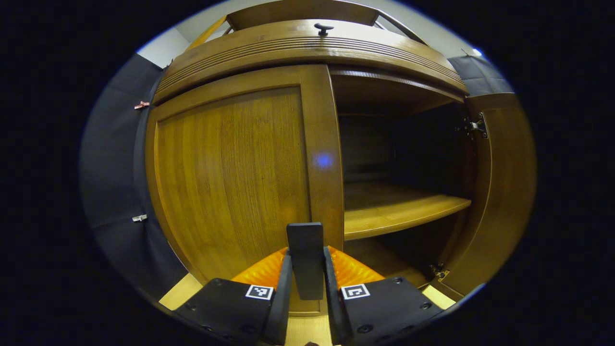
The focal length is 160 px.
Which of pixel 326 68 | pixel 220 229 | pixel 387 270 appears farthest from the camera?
pixel 387 270

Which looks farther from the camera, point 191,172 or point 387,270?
point 387,270

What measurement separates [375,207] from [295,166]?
169 millimetres

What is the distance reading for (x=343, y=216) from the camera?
14.6cm

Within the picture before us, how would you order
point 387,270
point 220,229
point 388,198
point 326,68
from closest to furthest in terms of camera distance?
1. point 326,68
2. point 220,229
3. point 388,198
4. point 387,270

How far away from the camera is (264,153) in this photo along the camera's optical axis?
0.458 feet

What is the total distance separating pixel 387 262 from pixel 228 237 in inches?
19.12

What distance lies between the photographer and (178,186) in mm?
144

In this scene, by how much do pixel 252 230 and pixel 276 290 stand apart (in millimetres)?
95

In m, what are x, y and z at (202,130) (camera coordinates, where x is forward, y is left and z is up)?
(0.135, 0.116, 0.057)

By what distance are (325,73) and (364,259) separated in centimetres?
56.1

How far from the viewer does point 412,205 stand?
21.0 centimetres

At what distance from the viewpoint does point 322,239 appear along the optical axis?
115mm

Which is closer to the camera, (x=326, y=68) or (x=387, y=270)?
(x=326, y=68)

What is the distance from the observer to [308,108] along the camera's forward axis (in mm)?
131

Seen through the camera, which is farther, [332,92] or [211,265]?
[211,265]

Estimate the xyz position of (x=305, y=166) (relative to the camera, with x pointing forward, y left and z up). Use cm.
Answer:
(14.1, 0.1, 1.0)

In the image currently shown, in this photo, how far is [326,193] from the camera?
14.2 centimetres

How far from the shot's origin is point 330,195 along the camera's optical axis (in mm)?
142

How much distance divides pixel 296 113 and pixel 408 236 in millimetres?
512

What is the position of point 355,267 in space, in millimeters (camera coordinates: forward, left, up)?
(90, -35, -76)

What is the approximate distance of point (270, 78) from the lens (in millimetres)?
126

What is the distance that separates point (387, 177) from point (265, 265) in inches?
20.21
